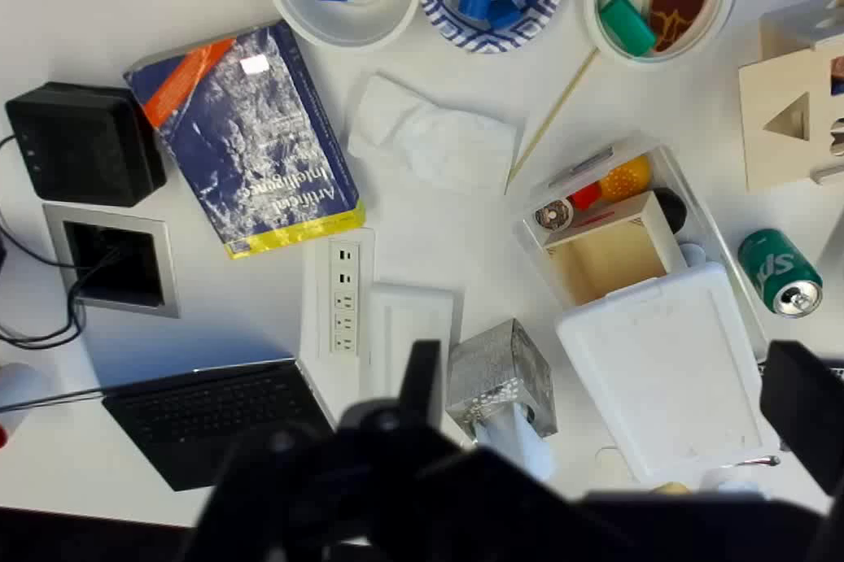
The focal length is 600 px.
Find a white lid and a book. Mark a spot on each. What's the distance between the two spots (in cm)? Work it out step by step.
White lid: at (667, 373), depth ≈ 73.8 cm
Book: at (248, 138), depth ≈ 67.4 cm
Offset in the image plane ≈ 56.3 cm
Depth offset = 73.8 − 67.4 = 6.4 cm
Total distance = √(offset in the image plane² + depth offset²) = √(56.3² + 6.4²) = 56.7 cm
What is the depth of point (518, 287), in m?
0.824
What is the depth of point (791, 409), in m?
0.146
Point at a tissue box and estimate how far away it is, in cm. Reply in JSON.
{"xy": [501, 379], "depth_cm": 74.4}
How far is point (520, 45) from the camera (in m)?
0.613
